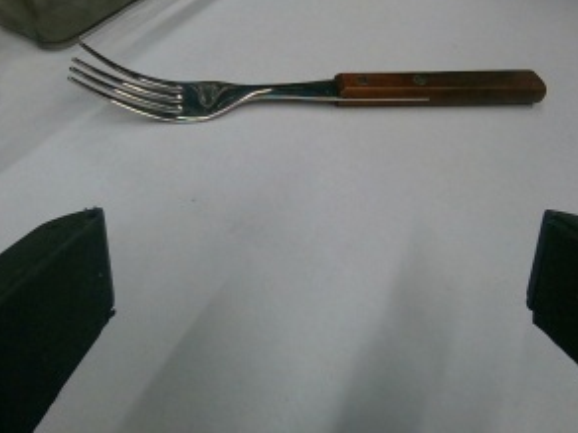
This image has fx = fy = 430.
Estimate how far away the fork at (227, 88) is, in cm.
19.3
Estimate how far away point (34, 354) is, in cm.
6.4
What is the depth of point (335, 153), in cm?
17.2
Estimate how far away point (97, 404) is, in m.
0.110
